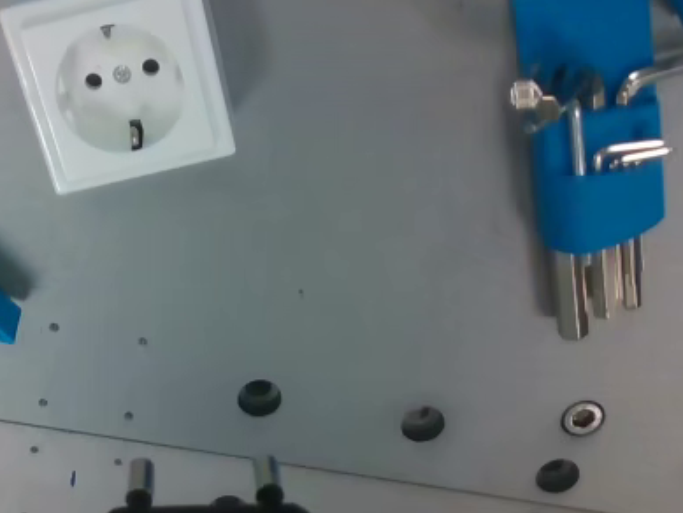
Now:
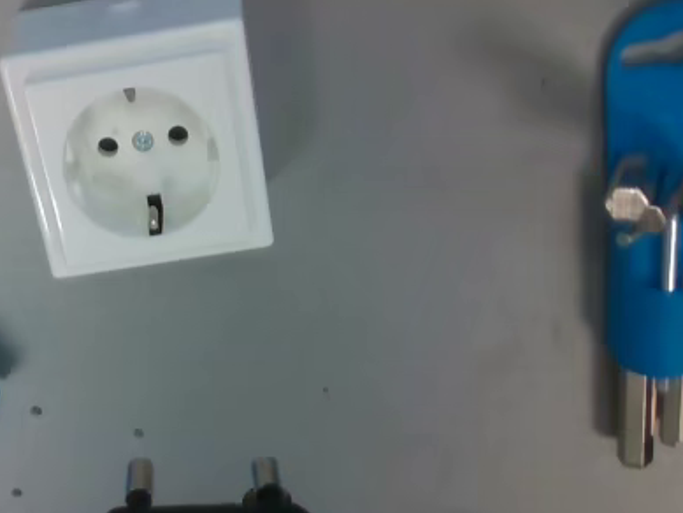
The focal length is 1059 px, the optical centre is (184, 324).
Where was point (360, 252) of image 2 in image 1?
[319, 165]
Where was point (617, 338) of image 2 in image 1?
[544, 223]
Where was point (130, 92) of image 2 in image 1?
[107, 29]
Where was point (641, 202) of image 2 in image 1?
[537, 93]
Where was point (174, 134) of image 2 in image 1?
[148, 66]
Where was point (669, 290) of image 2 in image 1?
[581, 175]
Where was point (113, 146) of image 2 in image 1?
[98, 81]
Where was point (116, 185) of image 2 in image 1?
[102, 112]
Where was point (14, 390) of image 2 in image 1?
[34, 309]
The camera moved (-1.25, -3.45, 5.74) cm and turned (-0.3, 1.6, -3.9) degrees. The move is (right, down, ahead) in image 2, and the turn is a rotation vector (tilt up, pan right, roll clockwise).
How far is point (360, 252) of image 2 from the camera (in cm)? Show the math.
Match in image 1: (319, 165)
Lens distortion: small
With the camera's turn undone = (319, 165) rotated by (0.3, -1.6, 3.9) degrees = (300, 168)
Parallax in y = 168 - 252 = -84 px
Pixels from centre = 168 - 324 = -156 px
Depth = (focal length * move down - pixels from centre * move ahead) / parallax = (1059 * (-3.45) - (-156) * 5.74) / (-84) = (-3653.55 - (-895.44)) / (-84) = -2758.11 / (-84) = 32.8 cm
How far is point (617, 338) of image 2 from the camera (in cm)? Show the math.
Match in image 1: (544, 223)
Lens distortion: small
With the camera's turn undone = (544, 223) rotated by (0.3, -1.6, 3.9) degrees = (518, 242)
Parallax in x = 518 - 617 = -99 px
Pixels from centre = 518 - 184 = 334 px
Depth = (focal length * move right - pixels from centre * move ahead) / parallax = (1059 * (-1.25) - 334 * 5.74) / (-99) = (-1323.75 - 1917.16) / (-99) = -3240.91 / (-99) = 32.7 cm
